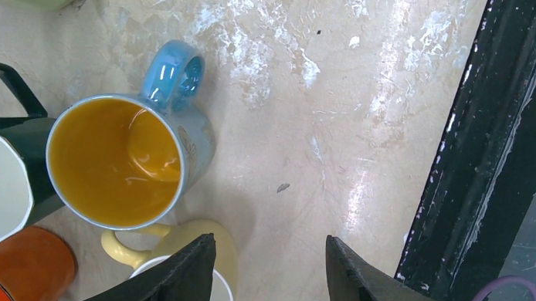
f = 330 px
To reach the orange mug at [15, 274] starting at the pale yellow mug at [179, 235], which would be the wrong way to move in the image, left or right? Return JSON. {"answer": "right"}
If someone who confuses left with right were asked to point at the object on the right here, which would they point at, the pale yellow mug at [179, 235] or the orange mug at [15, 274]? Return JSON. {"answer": "the orange mug"}
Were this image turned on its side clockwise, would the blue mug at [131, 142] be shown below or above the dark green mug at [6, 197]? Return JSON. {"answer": "below"}
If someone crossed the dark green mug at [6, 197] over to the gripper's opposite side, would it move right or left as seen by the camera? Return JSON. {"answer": "right"}
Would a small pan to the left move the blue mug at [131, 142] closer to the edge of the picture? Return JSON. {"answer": "no"}
